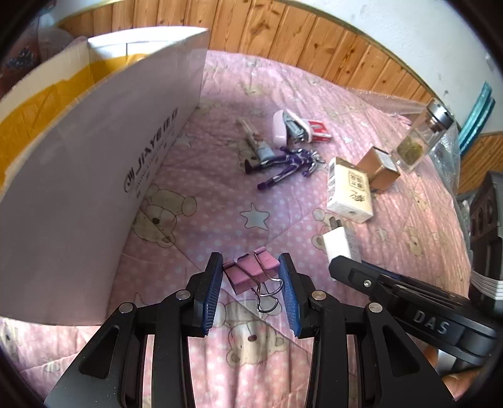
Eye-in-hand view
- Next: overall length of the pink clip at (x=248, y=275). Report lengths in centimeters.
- I make the pink clip at (x=248, y=275) about 3.3cm.
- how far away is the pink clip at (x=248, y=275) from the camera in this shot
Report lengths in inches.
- Roughly 4.5in from the viewpoint.
